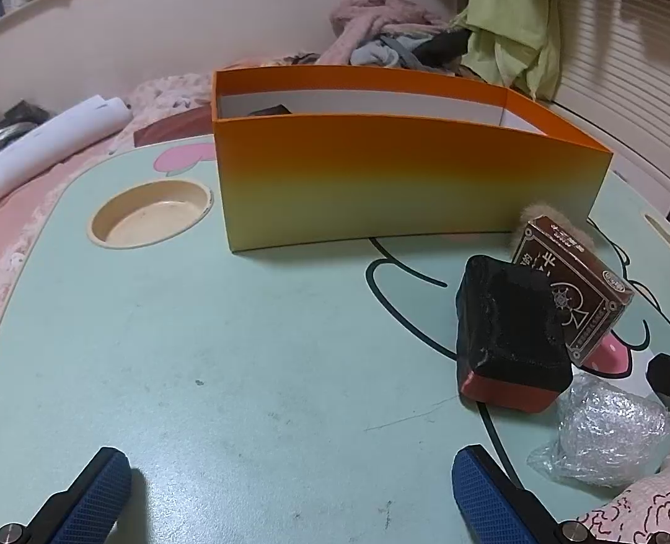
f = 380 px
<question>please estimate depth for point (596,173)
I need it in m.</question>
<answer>0.200m.</answer>
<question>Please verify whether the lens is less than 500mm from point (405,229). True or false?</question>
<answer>True.</answer>
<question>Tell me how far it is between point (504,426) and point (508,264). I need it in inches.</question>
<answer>2.5in.</answer>
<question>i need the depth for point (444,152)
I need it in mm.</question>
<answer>170mm.</answer>
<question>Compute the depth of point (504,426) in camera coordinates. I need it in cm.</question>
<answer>12.1cm.</answer>
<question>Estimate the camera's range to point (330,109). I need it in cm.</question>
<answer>26.6cm.</answer>
